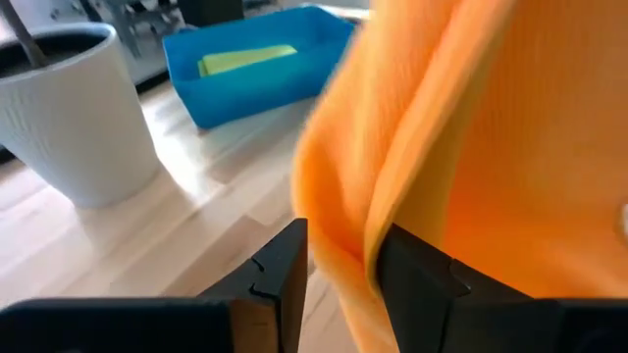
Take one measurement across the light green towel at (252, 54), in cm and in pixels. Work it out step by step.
Real span ~ 15.4 cm
Opposite edges: (198, 67), (292, 46)
Span in pixels = sqrt((292 - 198)**2 + (67 - 46)**2) = 96 px
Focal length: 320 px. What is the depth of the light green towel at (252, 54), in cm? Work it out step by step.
Depth = focal length * real span / span in pixels = 320 * 15.4 / 96 = 51.3 cm
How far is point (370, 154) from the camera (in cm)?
9.6
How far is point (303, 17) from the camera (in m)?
0.528
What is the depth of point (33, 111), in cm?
22.8
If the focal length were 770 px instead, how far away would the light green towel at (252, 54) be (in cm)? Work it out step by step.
Depth = focal length * real span / span in pixels = 770 * 15.4 / 96 = 123.5 cm
